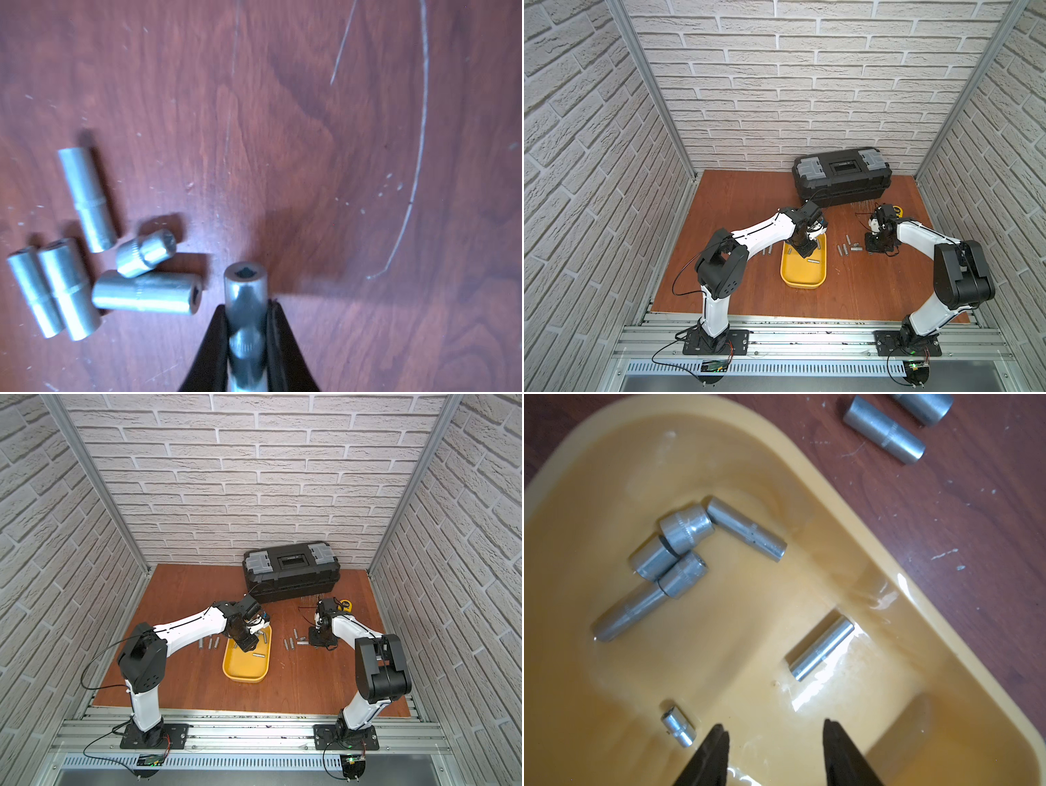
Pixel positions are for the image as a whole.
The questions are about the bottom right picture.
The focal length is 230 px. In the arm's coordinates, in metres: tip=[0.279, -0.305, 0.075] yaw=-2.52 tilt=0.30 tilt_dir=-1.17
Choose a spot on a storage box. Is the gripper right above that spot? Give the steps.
Storage box: pixel (560, 672)
Going straight down, the gripper lands at: (774, 660)
Gap right in the picture ~ -0.112 m
Gap up in the picture ~ 0.010 m (measured in the arm's xy plane; from this camera angle, the point appears below the landing spot)
Picture right, in the arm's axes = (cos(yaw), sin(yaw)) = (cos(-2.52), sin(-2.52)) = (-0.813, -0.582)
Picture up, in the arm's axes = (-sin(yaw), cos(yaw)) = (0.582, -0.813)
Move = gap right * picture right + gap up * picture up = -0.112 * (-0.813, -0.582) + 0.010 * (0.582, -0.813) = (0.097, 0.057) m
Goal = tip + move = (0.279, -0.305) + (0.097, 0.057) = (0.376, -0.248) m
Distance to move = sqrt(0.097**2 + 0.057**2) = 0.113 m
Lined up (within 0.02 m)? 0.113 >= 0.02, so no
